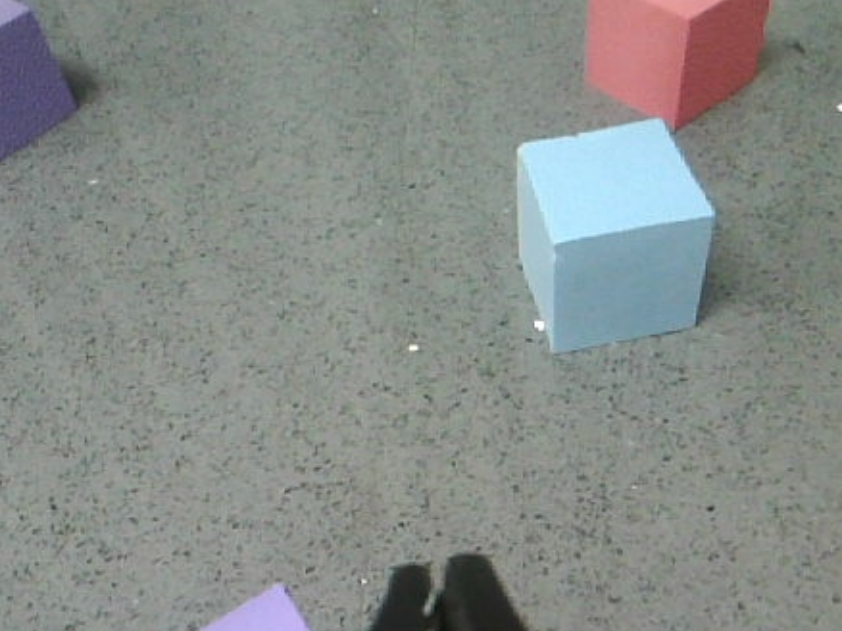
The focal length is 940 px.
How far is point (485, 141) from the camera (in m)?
0.472
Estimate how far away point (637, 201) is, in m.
0.347
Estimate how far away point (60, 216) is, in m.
0.460
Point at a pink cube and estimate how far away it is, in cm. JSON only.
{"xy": [679, 6], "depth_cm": 42.7}
